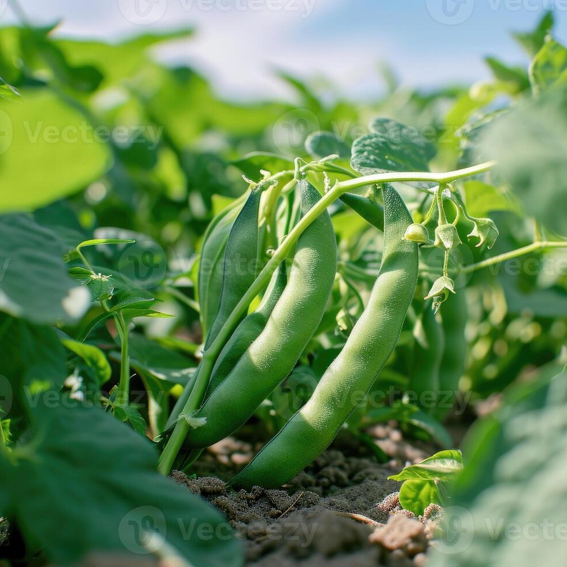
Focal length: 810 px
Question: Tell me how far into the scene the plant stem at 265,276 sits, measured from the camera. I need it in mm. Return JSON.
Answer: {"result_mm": 318}

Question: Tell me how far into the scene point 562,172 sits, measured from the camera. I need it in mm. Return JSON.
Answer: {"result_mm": 220}

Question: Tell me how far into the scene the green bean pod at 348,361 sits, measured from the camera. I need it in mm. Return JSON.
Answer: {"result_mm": 307}

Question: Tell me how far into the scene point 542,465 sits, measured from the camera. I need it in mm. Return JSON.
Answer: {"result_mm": 218}

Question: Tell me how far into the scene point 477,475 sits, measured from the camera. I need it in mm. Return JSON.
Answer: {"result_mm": 221}

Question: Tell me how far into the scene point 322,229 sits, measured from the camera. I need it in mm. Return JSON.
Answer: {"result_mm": 318}

